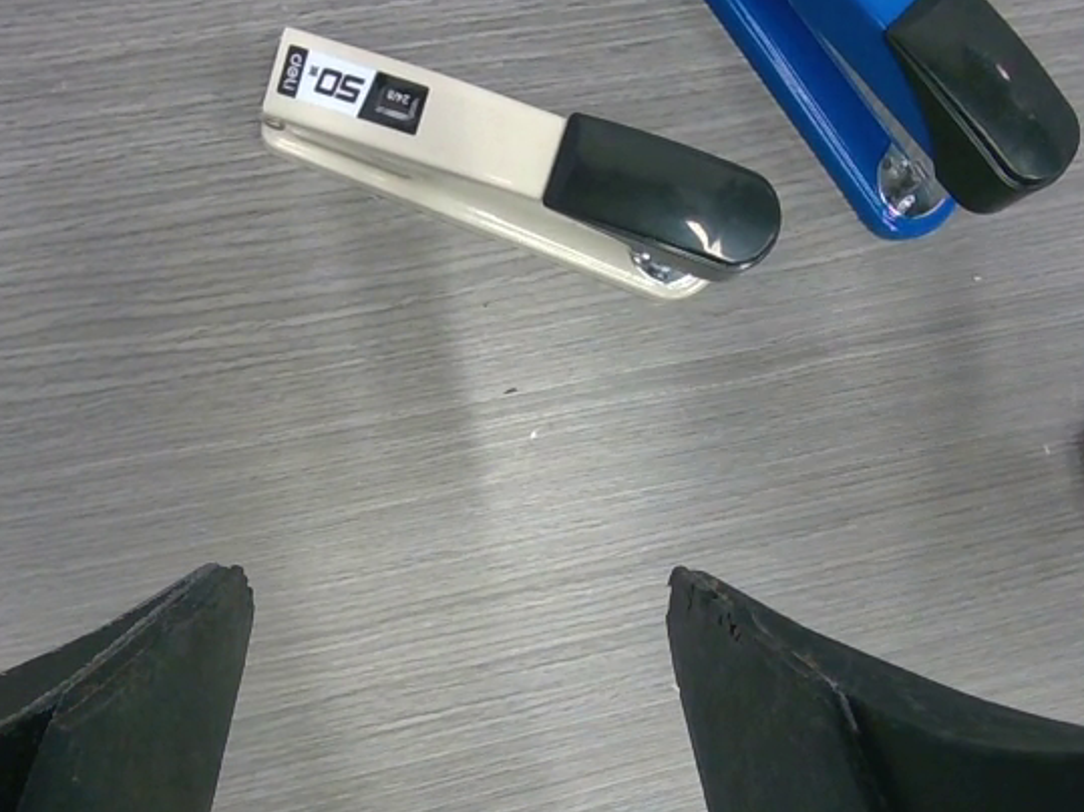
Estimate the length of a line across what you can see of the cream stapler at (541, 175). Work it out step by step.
Physical size ≈ 14.0 cm
Endpoints: (271, 79), (764, 255)
Apparent size = √((764 - 271)² + (255 - 79)²) = 523 px
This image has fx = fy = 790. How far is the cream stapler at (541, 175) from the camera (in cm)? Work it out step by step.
Distance = focal length · physical size / apparent size = 790 · 14.0 / 523 = 21.1 cm
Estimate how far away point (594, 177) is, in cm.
20.7
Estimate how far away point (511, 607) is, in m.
0.29
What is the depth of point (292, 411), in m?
0.26
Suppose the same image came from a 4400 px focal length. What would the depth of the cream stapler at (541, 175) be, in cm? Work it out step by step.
Distance = focal length · physical size / apparent size = 4400 · 14.0 / 523 = 117.8 cm
